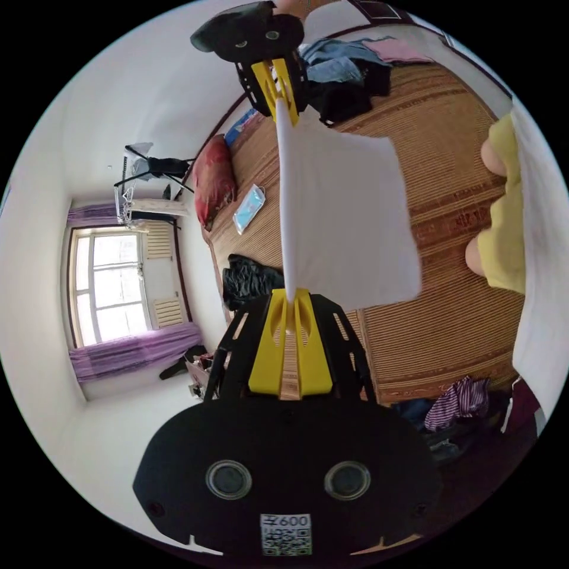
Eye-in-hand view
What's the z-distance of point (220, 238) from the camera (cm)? roughly 128.6 cm
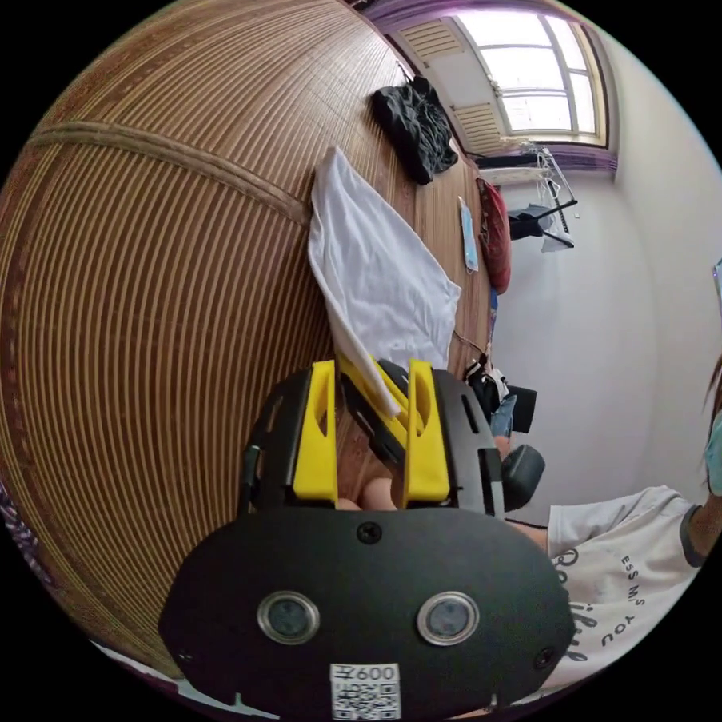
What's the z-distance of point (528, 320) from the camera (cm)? roughly 288.0 cm
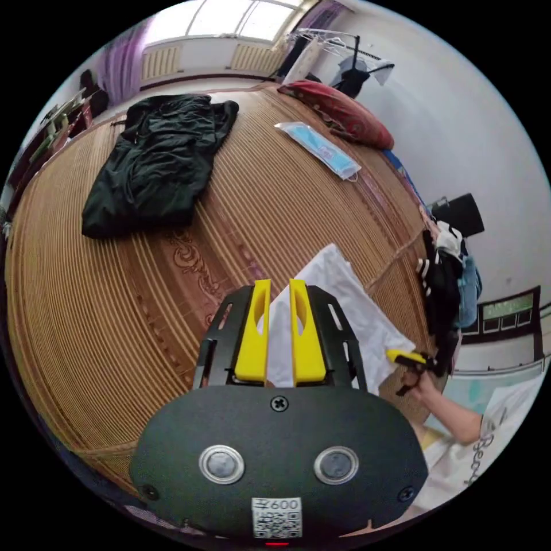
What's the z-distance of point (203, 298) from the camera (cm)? roughly 26.3 cm
